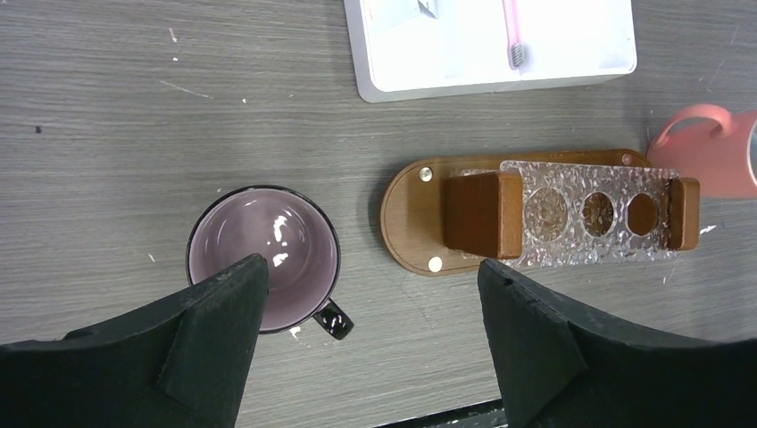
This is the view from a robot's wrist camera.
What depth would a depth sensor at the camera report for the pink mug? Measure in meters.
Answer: 0.358 m.
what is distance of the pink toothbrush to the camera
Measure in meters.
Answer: 0.366 m.
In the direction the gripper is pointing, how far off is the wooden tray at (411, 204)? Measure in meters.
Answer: 0.130 m.
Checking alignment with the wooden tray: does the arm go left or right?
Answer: Right.
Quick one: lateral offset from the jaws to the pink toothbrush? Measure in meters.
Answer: Right: 0.135 m.
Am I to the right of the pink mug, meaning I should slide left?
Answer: No.
